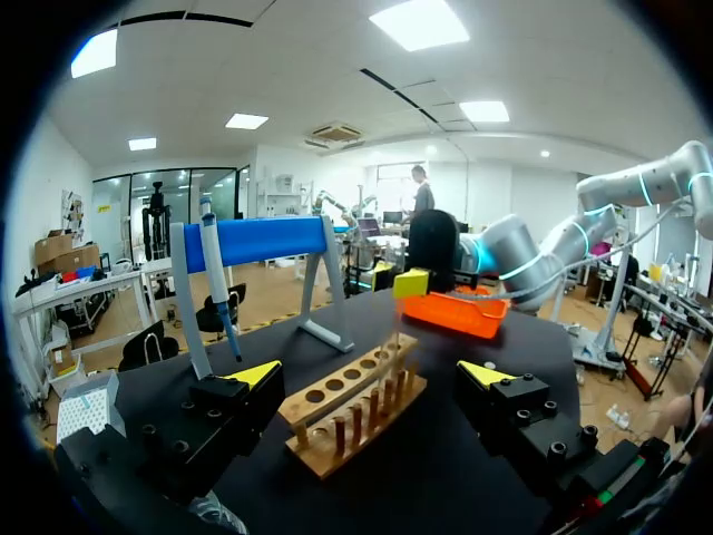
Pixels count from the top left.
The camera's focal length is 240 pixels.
* **the point at 306,435 depth:** 8.9 inches.
* **the point at 328,338 depth:** 19.7 inches.
* **the point at 421,243 depth:** 12.6 inches.
* **the point at 274,105 depth:** 95.2 inches.
* **the point at 545,235 depth:** 151.3 inches.
* **the point at 504,143 depth:** 122.4 inches.
* **the point at 440,230 range from camera:** 12.0 inches.
* **true distance the point at 274,105 to the point at 545,235:** 211.2 inches.
